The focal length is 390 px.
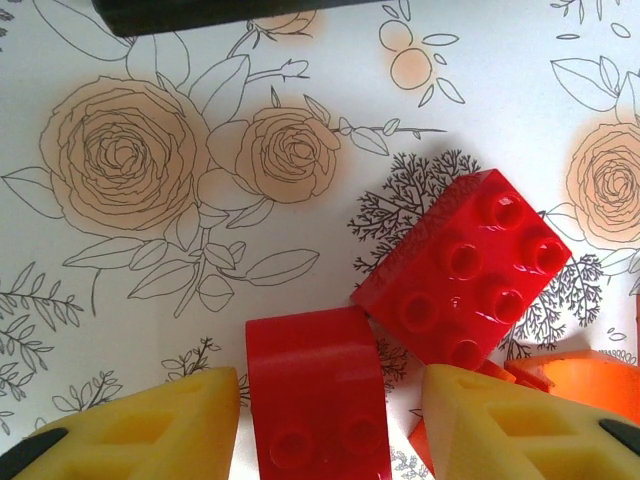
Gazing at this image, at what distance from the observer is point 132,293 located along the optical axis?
0.100 meters

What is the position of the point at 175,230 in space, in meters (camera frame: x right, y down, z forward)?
(-0.039, -0.003, 0.101)

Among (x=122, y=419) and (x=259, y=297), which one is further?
(x=259, y=297)

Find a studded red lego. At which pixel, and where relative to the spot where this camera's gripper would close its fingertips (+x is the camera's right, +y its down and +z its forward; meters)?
(470, 269), offset (0.033, -0.028, -0.002)

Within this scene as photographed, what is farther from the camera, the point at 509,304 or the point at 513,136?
the point at 513,136

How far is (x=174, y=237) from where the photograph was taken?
0.101 metres

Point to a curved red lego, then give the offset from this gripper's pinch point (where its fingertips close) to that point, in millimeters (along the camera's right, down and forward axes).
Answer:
[315, 395], offset (-4, 1, -5)

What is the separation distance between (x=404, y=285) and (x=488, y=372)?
0.119ft

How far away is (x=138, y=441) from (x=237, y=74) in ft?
0.287

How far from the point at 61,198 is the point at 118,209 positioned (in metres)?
0.014

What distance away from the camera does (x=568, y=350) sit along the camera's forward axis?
123 millimetres

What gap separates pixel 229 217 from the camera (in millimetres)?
103

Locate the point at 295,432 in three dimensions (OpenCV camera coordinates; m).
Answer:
(-0.006, 0.042, 0.085)

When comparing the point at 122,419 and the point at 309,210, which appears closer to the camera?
the point at 122,419

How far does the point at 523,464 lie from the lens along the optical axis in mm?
53

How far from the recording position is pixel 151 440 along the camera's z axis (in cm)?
7.2

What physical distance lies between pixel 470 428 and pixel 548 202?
0.272ft

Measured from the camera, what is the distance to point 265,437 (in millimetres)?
86

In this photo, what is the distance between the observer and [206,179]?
0.102 meters
